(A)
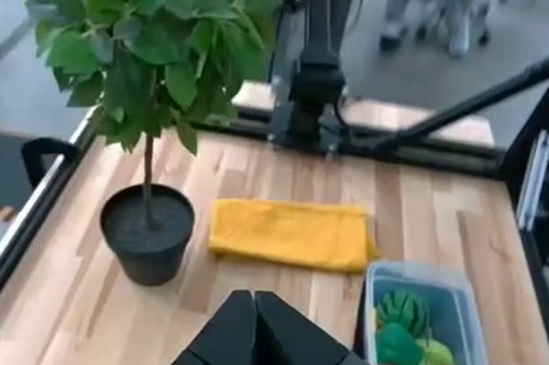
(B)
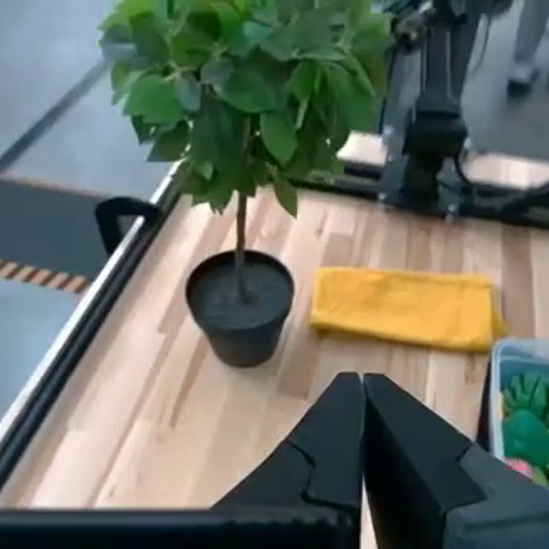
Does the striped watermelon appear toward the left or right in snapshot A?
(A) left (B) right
(B)
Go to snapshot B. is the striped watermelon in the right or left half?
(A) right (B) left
(A)
